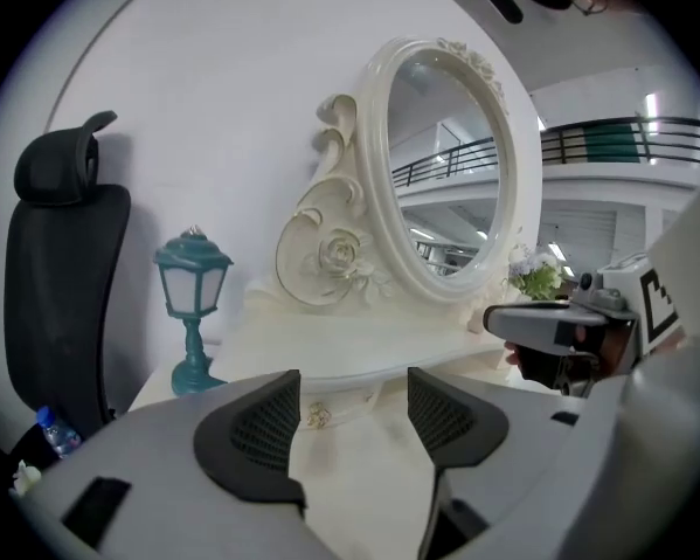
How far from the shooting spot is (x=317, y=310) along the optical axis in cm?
26.1

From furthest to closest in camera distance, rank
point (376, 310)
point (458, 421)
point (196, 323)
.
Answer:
point (376, 310)
point (196, 323)
point (458, 421)

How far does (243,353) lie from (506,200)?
0.694 m

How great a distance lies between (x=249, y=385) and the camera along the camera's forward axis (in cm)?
6.6

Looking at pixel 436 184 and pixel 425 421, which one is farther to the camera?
pixel 436 184

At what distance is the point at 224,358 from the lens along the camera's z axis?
12.8cm

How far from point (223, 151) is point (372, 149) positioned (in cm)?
25.6

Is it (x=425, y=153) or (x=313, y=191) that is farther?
(x=425, y=153)

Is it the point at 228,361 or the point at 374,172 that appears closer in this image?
the point at 228,361

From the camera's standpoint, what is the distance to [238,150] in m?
0.231

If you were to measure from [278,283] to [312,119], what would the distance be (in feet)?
0.829

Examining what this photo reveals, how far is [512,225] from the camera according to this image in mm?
395

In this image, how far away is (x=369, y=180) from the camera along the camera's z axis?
9.09 inches

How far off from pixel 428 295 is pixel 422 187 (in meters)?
3.934

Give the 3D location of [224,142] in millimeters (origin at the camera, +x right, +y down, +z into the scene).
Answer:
(-222, -245, 226)

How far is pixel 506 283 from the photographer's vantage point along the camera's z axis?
1.467ft

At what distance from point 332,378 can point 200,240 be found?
6.93 inches

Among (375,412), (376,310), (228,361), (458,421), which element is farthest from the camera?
(376,310)

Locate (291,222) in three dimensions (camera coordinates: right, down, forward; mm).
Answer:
(-75, -74, 216)

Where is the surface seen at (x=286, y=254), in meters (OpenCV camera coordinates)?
(-0.083, -0.034, 0.224)

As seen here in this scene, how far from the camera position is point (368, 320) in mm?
297

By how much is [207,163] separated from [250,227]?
16.5cm

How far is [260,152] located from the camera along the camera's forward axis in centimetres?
22.5
